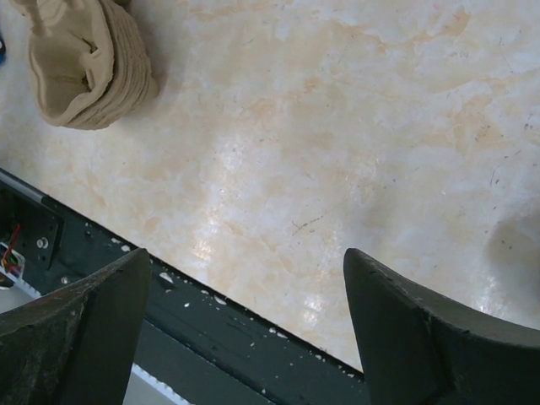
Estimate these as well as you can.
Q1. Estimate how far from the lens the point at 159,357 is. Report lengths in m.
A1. 0.377 metres

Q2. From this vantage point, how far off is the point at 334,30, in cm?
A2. 30.1 centimetres

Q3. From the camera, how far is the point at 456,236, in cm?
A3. 27.4 centimetres

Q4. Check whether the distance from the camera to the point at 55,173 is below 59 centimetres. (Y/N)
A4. Y

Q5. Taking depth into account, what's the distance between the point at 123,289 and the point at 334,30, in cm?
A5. 27.0 centimetres

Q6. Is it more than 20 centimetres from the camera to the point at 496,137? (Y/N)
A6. Y

